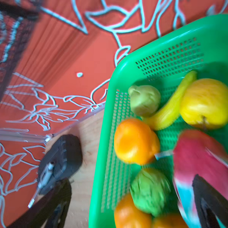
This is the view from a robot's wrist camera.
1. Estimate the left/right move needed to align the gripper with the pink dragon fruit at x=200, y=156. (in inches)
Right: 4 in
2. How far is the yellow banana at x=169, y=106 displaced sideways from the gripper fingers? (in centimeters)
Right: 8 cm
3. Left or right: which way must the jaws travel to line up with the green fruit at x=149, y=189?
Right
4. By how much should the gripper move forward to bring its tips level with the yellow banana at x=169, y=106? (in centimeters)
Approx. 18 cm
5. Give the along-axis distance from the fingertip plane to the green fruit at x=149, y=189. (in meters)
Approx. 0.08 m
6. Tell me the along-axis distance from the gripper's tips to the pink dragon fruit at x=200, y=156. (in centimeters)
Approx. 6 cm
